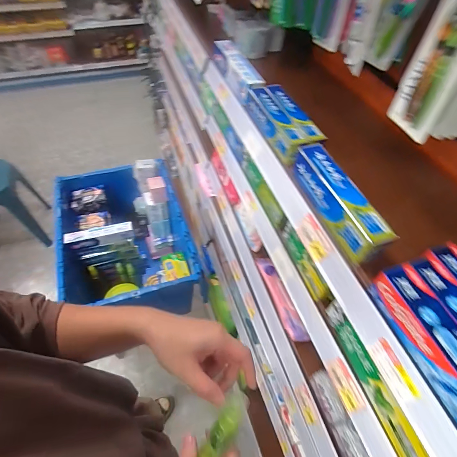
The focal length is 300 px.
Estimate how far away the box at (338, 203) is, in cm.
43.7
